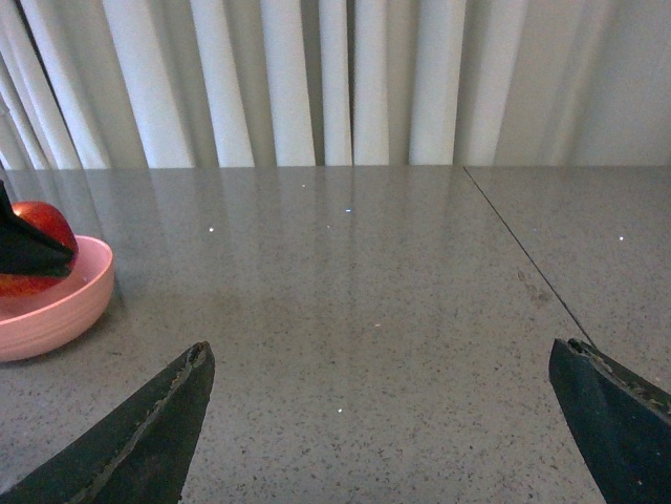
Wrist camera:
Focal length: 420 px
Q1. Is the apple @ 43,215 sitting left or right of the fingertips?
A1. left

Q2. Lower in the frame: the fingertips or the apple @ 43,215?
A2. the fingertips

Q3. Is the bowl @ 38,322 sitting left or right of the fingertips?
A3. left

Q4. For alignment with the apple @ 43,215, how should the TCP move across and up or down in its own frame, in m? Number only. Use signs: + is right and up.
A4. (-0.217, -0.053)

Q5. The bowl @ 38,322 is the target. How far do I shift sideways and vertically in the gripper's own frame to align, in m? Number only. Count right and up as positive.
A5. (-0.205, -0.104)

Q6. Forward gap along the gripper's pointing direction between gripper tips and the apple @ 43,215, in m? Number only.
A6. 0.194

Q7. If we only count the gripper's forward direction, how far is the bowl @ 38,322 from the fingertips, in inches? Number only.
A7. 5.4

